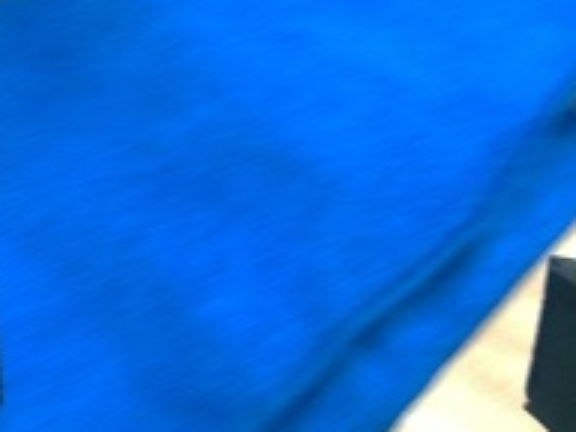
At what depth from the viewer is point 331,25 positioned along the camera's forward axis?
0.20 m

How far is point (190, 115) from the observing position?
177 millimetres

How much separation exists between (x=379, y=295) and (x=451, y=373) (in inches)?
0.91

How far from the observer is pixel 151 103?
7.01 inches

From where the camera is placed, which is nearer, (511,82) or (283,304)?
(283,304)

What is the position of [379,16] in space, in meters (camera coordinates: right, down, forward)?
(0.027, -0.060, 0.204)

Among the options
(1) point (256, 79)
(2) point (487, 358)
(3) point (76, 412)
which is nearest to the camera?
(3) point (76, 412)

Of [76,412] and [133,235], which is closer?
[76,412]

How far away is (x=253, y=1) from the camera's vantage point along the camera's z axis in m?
0.20

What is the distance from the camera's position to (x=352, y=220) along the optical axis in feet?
0.54

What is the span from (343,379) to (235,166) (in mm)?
61

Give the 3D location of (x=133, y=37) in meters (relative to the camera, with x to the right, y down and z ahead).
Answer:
(-0.046, -0.053, 0.191)

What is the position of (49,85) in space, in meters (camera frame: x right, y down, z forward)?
(-0.067, -0.037, 0.178)

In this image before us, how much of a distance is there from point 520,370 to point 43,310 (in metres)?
0.11

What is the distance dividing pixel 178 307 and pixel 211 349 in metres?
0.01

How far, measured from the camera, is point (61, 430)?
129 millimetres

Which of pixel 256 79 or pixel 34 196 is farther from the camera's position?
pixel 256 79

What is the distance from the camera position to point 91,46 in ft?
0.61

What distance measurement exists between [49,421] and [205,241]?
5.4 cm

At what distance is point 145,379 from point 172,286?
2.3 cm

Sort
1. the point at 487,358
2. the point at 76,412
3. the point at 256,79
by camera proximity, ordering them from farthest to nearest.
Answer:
1. the point at 256,79
2. the point at 487,358
3. the point at 76,412

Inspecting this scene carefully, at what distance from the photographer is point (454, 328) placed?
0.15 meters

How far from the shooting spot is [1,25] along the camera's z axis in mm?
189
